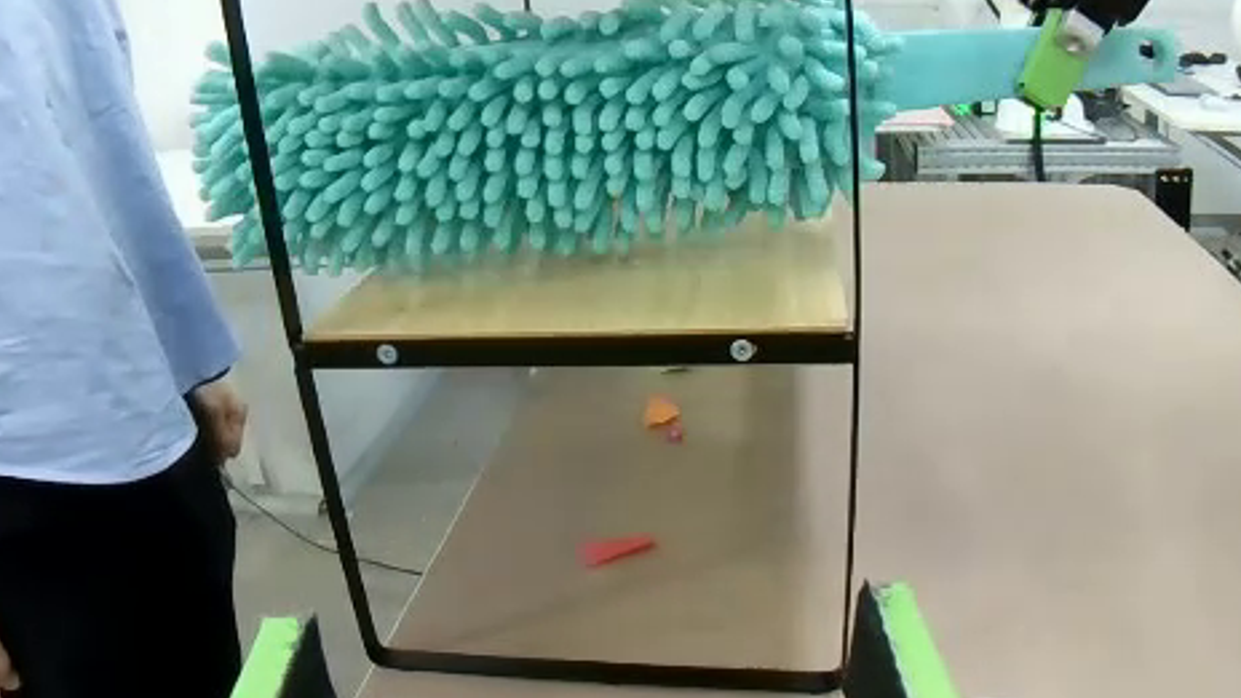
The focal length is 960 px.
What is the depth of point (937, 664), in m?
0.113
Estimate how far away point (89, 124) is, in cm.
59.1
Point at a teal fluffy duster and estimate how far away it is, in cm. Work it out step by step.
Location: (437, 137)
Edges: (548, 19), (569, 253)
Apparent span = √((569 - 548)² + (253 - 19)²) = 235 px
Actual span ≈ 8.6 cm
Depth = focal length × actual span / apparent span = 960 × 8.6 / 235 = 35.1 cm
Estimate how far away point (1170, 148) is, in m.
1.676
